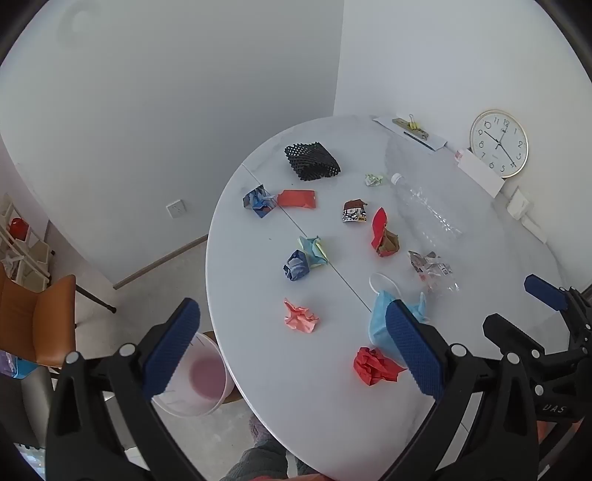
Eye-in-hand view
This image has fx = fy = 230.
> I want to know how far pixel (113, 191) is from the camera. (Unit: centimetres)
Depth: 78.6 centimetres.
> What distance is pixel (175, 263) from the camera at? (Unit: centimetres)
The depth is 127.2 centimetres.
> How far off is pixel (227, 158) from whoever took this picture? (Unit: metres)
1.075 metres, roughly.
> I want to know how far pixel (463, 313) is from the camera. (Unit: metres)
Somewhere near 0.344 metres.
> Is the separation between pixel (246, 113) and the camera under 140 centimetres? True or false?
True
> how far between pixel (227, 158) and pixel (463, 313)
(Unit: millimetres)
Looks like 1141 millimetres.
